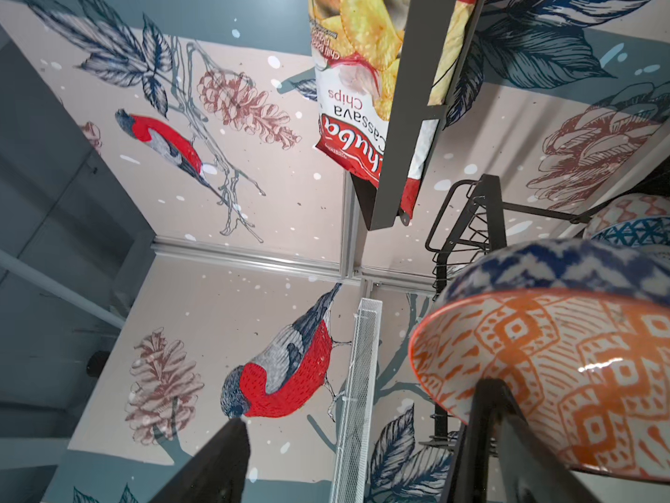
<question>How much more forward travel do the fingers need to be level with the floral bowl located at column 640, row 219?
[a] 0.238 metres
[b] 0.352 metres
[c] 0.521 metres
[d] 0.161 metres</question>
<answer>a</answer>
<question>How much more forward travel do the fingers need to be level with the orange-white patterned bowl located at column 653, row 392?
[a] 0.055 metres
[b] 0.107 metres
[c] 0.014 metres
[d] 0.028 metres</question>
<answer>d</answer>
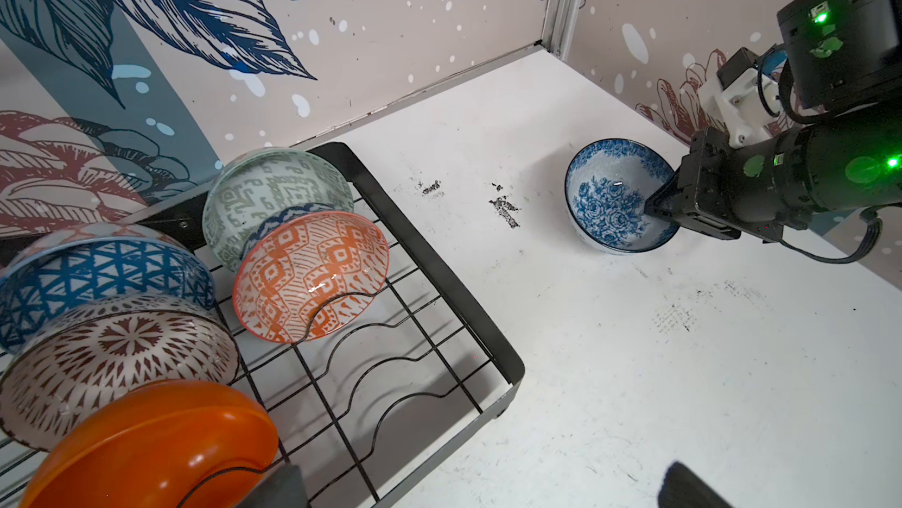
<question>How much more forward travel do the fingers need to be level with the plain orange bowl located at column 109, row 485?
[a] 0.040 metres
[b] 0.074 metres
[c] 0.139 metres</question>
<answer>b</answer>
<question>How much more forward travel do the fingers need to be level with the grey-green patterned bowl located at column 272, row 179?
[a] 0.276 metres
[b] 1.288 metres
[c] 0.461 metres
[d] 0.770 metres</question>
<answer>a</answer>
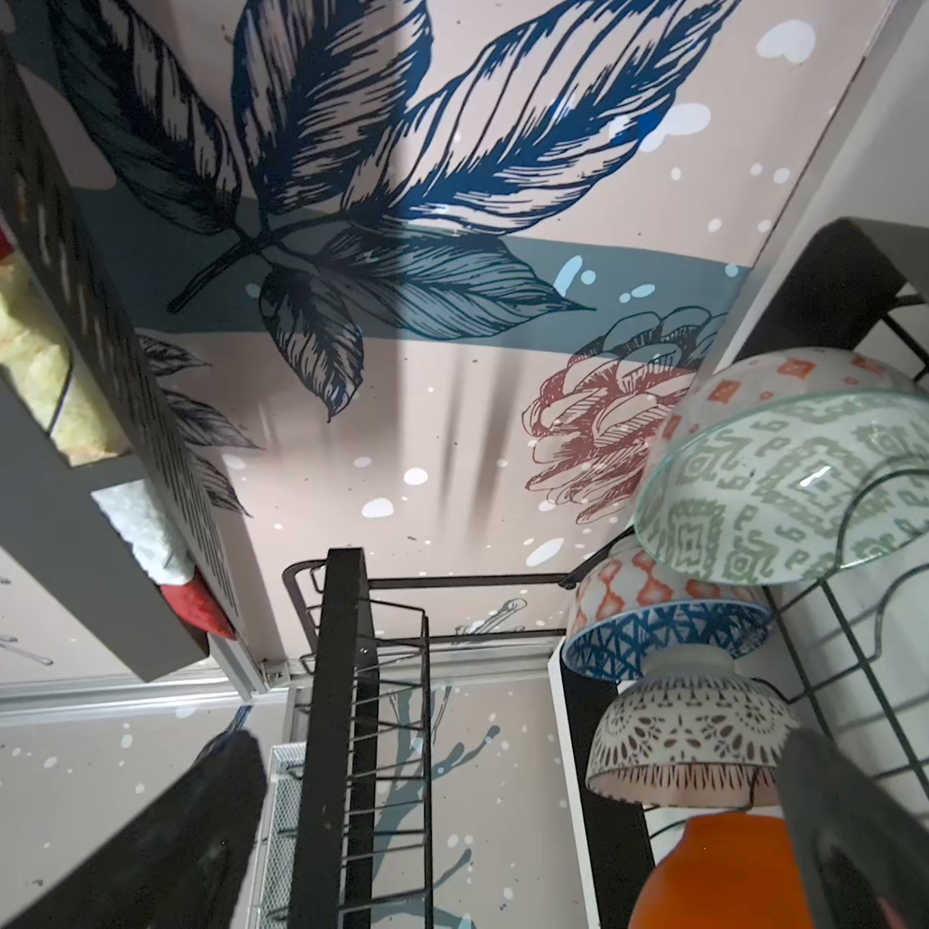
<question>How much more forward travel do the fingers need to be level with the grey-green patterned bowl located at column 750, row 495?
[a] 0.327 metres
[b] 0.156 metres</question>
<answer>b</answer>
